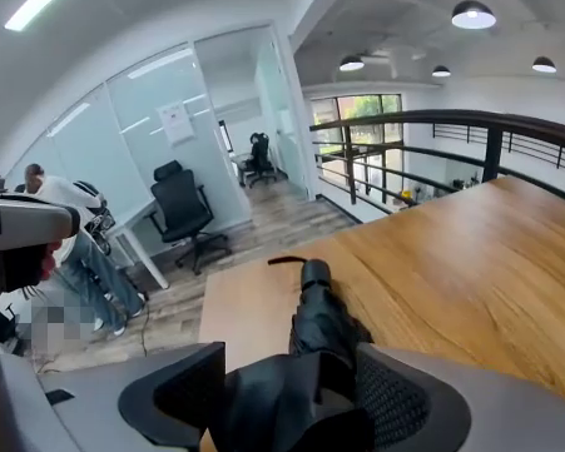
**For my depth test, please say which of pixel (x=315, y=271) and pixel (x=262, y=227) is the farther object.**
Pixel (x=262, y=227).

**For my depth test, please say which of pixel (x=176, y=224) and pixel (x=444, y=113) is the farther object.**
Pixel (x=176, y=224).

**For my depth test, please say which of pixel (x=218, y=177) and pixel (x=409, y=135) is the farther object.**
Pixel (x=409, y=135).

